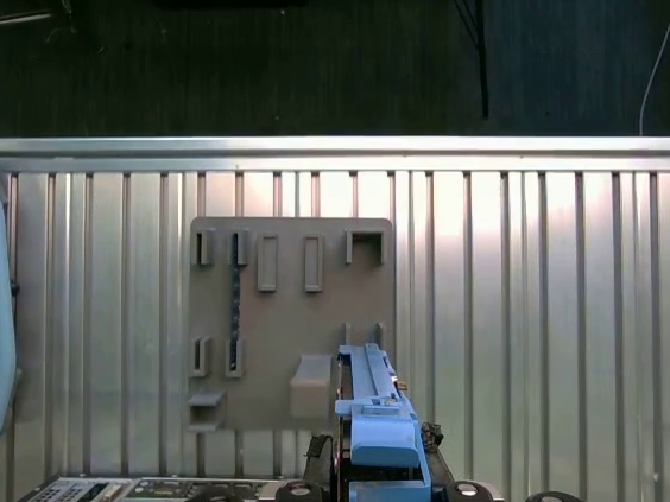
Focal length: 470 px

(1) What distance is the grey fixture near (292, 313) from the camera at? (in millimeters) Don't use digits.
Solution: four hundred seventy-six millimetres
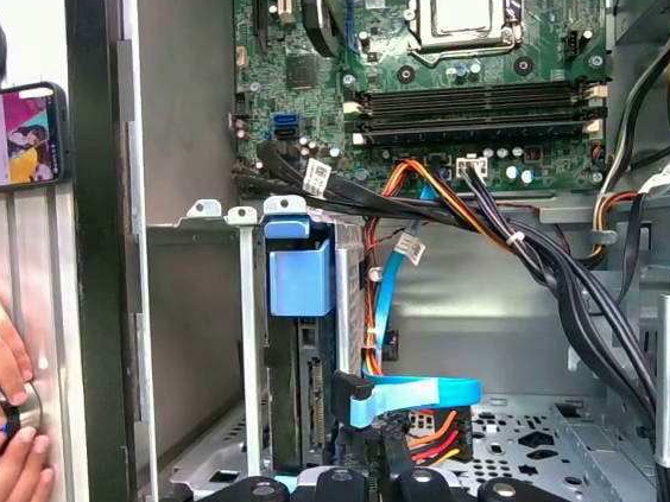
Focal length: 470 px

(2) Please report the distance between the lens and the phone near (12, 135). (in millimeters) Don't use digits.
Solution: three hundred seventy-nine millimetres
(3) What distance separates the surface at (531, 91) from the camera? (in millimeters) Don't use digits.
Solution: two hundred ninety-three millimetres
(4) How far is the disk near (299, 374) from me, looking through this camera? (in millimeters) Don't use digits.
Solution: one hundred ninety-five millimetres
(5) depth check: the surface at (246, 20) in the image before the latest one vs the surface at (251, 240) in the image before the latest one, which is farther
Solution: the surface at (246, 20) in the image before the latest one
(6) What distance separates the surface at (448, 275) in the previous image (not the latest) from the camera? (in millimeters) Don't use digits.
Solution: four hundred eighty-seven millimetres
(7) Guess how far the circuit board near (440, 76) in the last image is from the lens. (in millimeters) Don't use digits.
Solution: three hundred ten millimetres
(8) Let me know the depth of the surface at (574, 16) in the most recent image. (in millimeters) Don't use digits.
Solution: two hundred ninety-four millimetres
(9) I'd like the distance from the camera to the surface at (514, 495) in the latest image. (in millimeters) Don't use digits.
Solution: one hundred two millimetres
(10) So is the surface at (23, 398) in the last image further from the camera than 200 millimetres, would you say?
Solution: yes
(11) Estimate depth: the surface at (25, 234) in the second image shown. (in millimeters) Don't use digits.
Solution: three hundred ninety-four millimetres
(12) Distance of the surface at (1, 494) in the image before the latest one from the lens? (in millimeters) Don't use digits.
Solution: four hundred eighty-one millimetres
